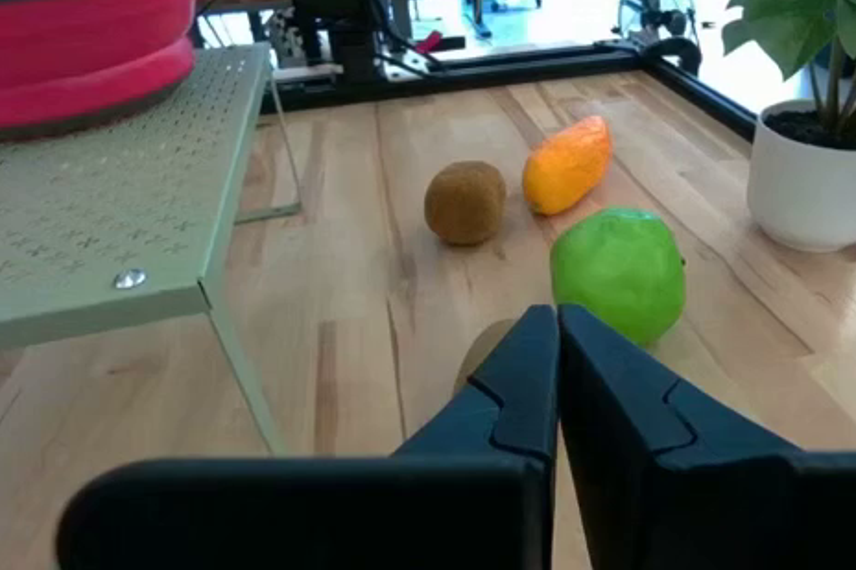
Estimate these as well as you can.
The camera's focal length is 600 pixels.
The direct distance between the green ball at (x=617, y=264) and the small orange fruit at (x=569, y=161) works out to seventeen centimetres.
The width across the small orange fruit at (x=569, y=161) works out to five centimetres.
